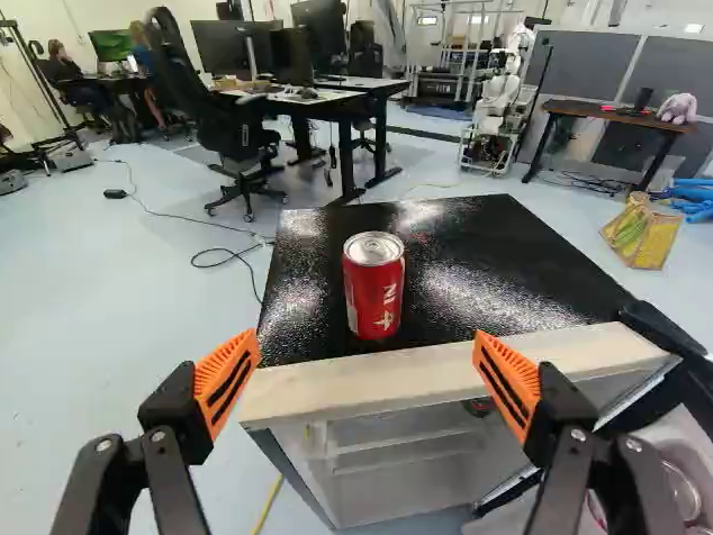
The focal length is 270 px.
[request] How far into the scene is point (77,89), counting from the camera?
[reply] 3.92 m
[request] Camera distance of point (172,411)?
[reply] 0.11 m
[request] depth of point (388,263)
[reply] 0.23 m
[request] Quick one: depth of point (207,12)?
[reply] 4.65 m
